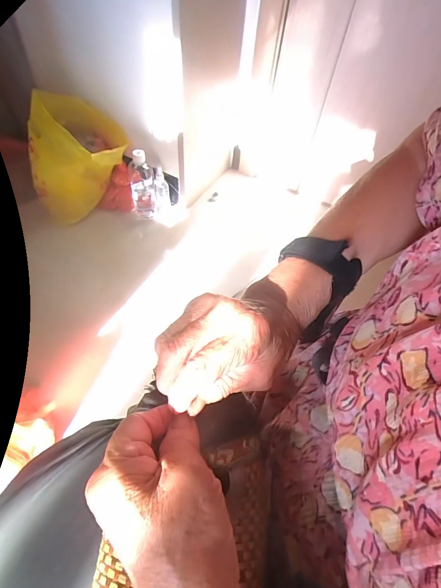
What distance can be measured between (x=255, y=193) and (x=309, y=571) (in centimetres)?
105.3

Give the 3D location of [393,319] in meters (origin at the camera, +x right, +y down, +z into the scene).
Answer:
(0.096, 0.014, 0.183)

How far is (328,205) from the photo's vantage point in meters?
1.06

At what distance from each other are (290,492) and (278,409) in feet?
0.21

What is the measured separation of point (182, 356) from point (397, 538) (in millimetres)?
135

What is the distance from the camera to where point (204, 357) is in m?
0.20

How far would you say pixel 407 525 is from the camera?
14.5 cm

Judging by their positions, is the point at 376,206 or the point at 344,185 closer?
the point at 376,206

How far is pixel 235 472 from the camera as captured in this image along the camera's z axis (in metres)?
0.20

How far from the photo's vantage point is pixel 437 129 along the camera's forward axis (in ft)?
0.76

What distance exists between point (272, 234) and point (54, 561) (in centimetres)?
96.8

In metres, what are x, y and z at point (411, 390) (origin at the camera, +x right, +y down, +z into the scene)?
(0.089, 0.045, 0.153)

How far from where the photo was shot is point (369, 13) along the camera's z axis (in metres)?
0.69

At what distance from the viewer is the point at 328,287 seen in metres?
0.26

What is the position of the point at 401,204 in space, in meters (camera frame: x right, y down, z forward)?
(0.142, -0.070, 0.260)

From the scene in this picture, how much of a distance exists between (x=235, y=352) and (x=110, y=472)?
0.09 m

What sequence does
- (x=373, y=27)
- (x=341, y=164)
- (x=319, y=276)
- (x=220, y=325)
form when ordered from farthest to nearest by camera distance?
(x=341, y=164) > (x=373, y=27) > (x=319, y=276) > (x=220, y=325)

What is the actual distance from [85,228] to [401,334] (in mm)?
954

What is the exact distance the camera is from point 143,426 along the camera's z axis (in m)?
0.19

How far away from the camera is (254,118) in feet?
3.40

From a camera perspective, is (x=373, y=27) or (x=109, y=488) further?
(x=373, y=27)

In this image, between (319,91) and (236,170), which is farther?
(236,170)

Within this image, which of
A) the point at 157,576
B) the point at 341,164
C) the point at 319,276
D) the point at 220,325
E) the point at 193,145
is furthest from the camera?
the point at 193,145
